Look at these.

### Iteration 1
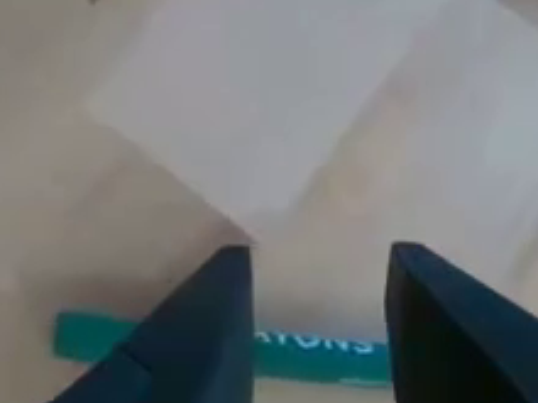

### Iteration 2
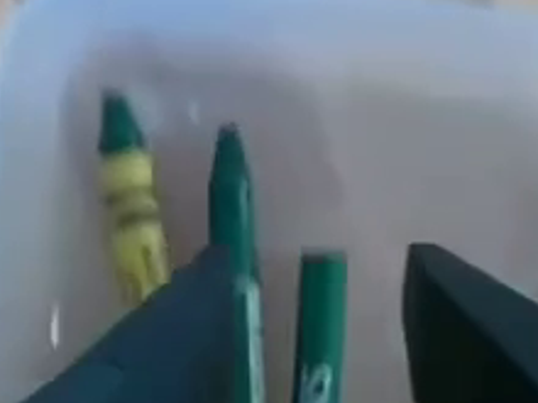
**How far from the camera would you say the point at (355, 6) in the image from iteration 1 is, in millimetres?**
Close to 156 mm.

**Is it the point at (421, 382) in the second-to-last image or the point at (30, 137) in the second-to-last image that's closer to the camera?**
The point at (421, 382) in the second-to-last image.

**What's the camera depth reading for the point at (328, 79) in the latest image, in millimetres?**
Roughly 146 mm.

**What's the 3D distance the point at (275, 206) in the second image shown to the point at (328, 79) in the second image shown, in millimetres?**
~26 mm

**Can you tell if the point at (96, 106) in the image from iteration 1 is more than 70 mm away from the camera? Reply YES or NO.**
YES

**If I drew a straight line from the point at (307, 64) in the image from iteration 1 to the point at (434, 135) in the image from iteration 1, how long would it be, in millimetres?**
About 28 mm, straight-line.

